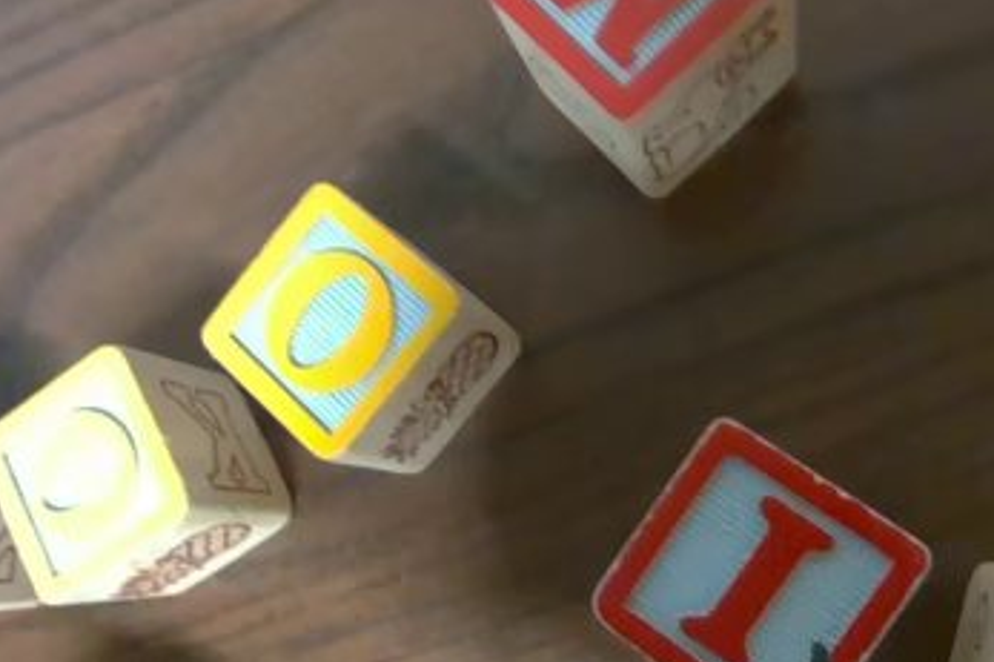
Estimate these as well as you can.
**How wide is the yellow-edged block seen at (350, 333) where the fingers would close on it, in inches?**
That'd be about 1.6 inches.

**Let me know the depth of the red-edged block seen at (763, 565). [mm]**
Depth: 109 millimeters.

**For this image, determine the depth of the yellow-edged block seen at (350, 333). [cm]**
Maybe 12.7 centimeters.

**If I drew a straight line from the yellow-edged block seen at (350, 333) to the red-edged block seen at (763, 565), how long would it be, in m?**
Just about 0.062 meters.

